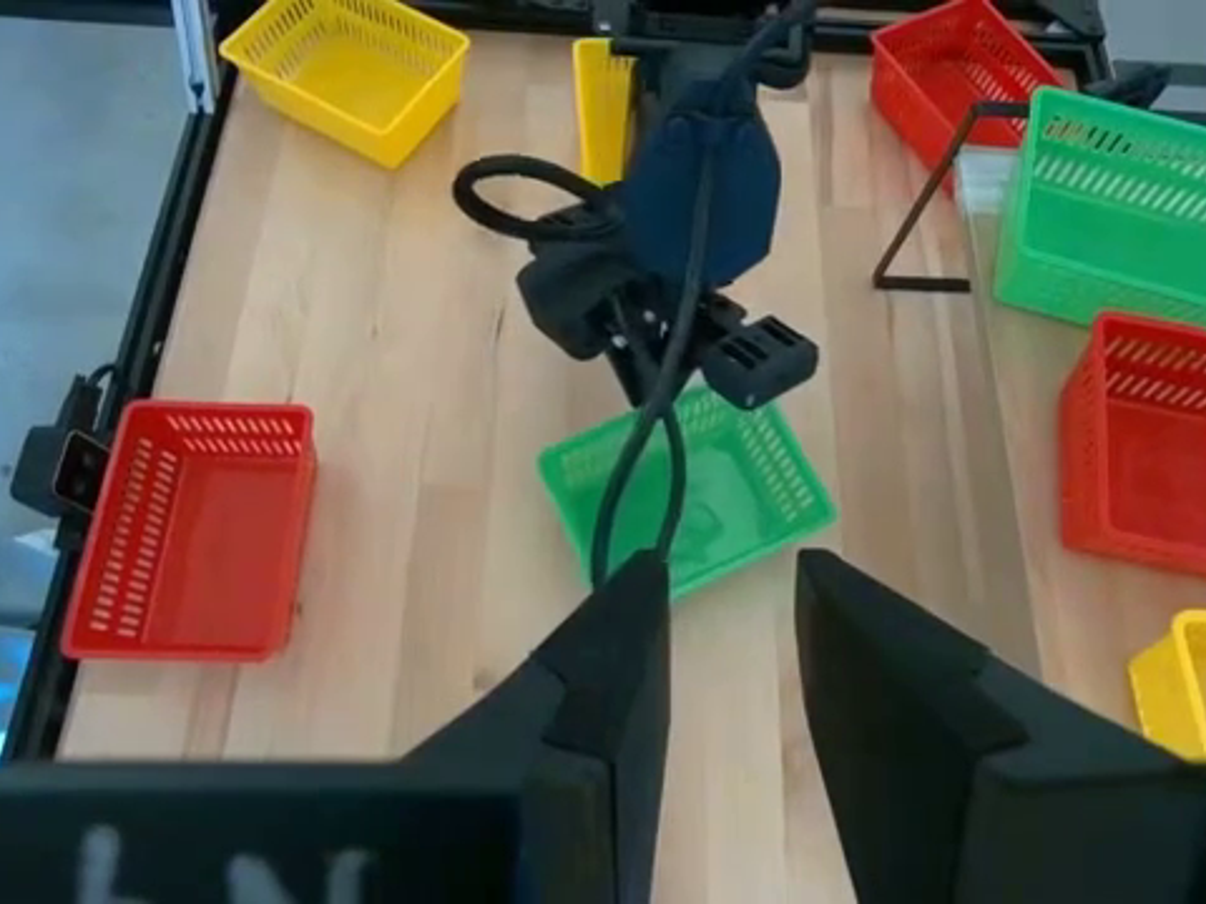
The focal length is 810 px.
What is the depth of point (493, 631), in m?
0.503
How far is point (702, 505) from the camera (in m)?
0.542
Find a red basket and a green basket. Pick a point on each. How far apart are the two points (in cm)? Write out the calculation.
Red basket: at (197, 538), depth ≈ 51.2 cm
Green basket: at (1162, 212), depth ≈ 49.2 cm
Difference across the image ≈ 63.5 cm
Depth difference = 51.2 - 49.2 = 2.0 cm
Straight-line distance = √(difference across the image² + depth difference²) = √(63.5² + 2.0²) = 63.5 cm
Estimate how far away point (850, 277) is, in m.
0.618
